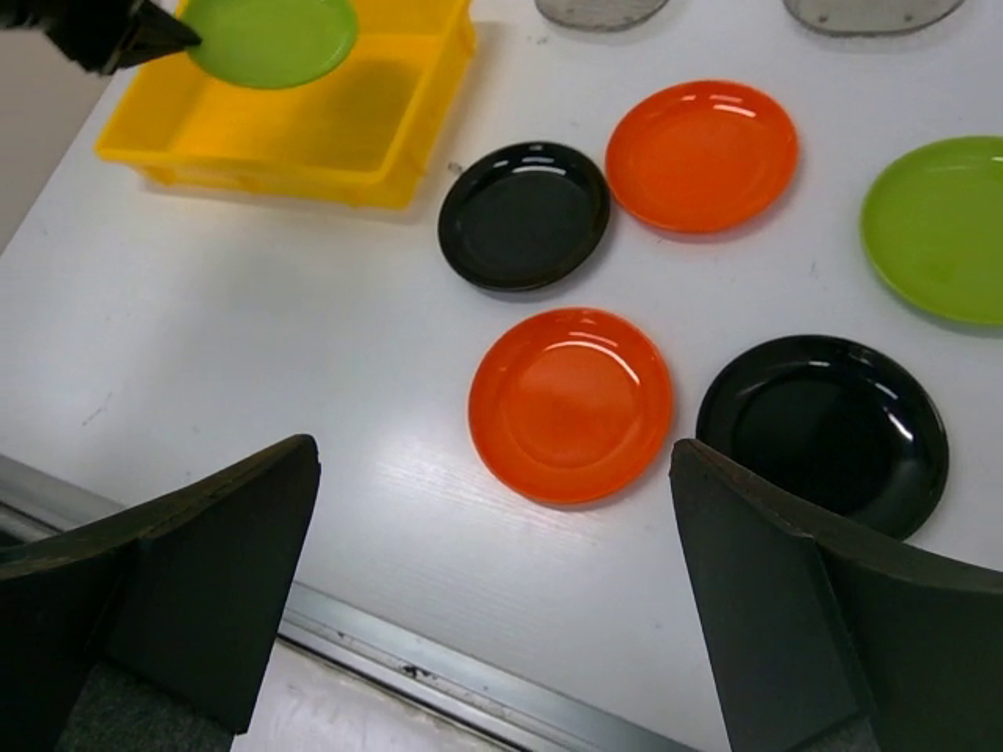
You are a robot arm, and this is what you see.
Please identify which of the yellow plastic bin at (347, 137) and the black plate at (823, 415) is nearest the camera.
black plate
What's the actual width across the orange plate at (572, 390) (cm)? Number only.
15.0
